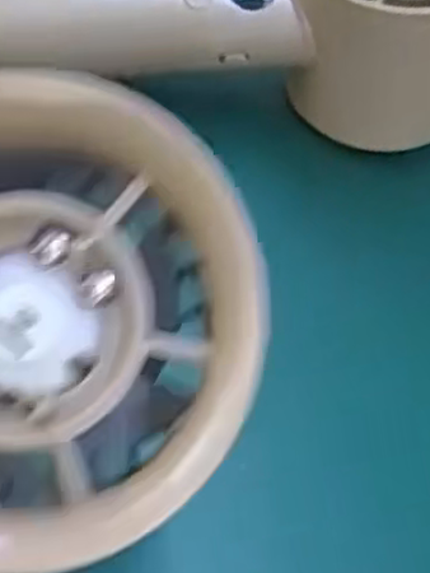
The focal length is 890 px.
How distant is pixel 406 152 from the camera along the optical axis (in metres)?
0.266

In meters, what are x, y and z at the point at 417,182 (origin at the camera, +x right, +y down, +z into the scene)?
(0.059, -0.031, 0.267)

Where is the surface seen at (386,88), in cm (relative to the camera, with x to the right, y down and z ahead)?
(4.4, -5.2, 23.5)

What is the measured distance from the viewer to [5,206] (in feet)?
0.361

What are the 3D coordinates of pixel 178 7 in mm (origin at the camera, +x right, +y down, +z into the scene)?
(-10, -75, 235)

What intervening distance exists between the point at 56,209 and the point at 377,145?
16.6cm

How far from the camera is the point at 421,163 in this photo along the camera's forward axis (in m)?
0.268

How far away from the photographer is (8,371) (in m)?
0.112

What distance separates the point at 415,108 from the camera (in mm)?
245

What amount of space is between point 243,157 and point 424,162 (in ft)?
0.174

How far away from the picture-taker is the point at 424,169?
0.879 ft

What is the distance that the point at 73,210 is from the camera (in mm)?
111

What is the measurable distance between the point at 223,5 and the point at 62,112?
0.138 metres

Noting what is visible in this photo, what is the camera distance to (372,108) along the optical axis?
24.3cm

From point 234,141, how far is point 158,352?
0.538 feet

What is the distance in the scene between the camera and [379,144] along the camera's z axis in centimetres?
26.0
